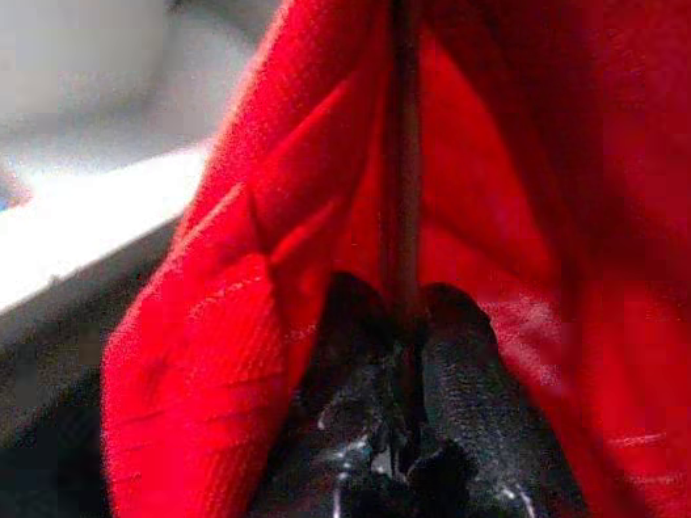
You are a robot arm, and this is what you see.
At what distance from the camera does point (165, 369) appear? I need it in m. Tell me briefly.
Point (165, 369) sits about 0.061 m away.

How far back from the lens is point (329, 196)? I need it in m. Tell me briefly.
About 0.066 m.

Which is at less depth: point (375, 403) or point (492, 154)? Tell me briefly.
Point (375, 403), it seems.

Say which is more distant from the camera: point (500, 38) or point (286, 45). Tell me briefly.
Point (500, 38), I'd say.

